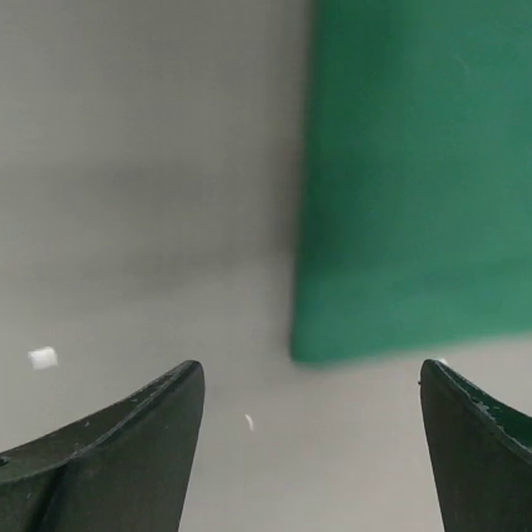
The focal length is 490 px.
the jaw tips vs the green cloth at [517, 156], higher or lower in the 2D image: lower
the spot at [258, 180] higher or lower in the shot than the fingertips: higher
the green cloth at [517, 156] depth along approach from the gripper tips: 9.7 centimetres
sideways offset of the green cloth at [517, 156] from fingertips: right by 8.4 centimetres
